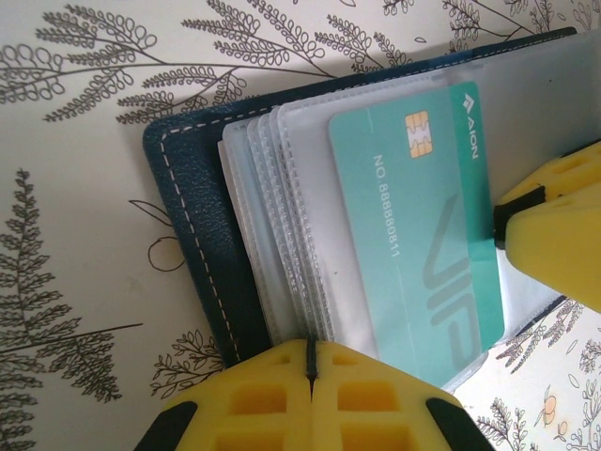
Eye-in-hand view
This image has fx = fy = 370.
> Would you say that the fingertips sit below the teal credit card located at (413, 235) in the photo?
yes
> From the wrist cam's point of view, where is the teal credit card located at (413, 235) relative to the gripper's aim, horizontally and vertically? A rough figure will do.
1 inch to the right, 1 inch up
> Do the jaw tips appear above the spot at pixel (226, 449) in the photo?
yes
